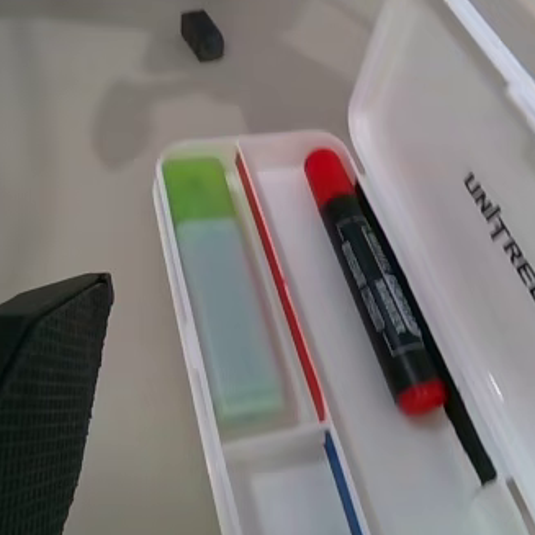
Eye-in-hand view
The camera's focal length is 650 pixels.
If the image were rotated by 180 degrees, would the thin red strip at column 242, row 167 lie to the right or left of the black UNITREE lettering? Right.
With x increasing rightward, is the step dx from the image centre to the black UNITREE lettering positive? Yes.
